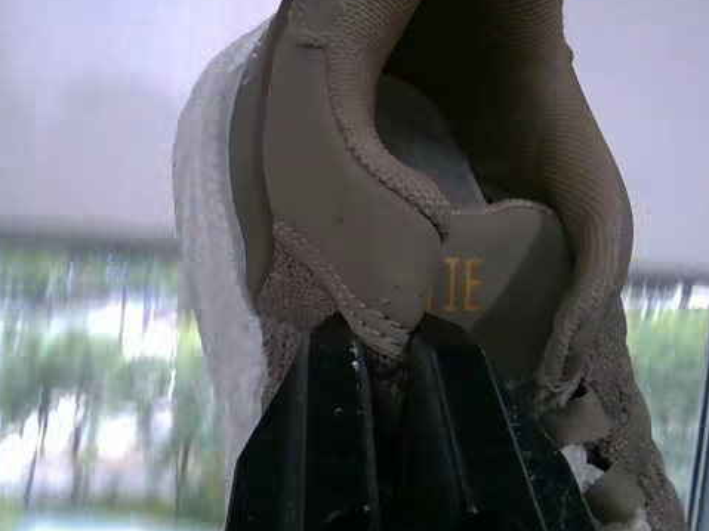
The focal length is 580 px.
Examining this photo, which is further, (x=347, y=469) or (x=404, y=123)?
(x=404, y=123)

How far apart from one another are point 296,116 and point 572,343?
58mm

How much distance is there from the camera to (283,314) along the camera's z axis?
103 millimetres

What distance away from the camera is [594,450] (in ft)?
0.33

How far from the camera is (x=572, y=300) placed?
0.323ft

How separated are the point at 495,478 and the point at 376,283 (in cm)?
3.4

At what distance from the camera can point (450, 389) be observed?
0.242 feet

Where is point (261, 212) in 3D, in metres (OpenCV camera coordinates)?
(-0.017, -0.010, 0.107)

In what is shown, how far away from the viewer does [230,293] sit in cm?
11.7

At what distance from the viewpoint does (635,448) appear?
10.2 centimetres

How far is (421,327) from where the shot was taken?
88mm

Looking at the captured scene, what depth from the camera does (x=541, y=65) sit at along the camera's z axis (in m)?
0.11

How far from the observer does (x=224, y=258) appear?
0.392 feet

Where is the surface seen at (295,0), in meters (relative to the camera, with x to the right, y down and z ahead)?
(-0.010, -0.044, 0.097)

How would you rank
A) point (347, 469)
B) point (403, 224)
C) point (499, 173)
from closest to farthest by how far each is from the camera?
point (347, 469) → point (403, 224) → point (499, 173)

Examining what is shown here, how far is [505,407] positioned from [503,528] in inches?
0.60

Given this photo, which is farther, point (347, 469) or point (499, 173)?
point (499, 173)

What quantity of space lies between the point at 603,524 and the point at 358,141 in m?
0.07

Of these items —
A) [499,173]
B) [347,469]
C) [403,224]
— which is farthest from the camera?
[499,173]

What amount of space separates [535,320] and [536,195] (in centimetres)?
2.7

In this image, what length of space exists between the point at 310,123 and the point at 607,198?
5.3cm

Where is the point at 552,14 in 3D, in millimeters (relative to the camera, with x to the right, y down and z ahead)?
(35, -45, 108)

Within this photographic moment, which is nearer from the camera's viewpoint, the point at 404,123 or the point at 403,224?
the point at 403,224
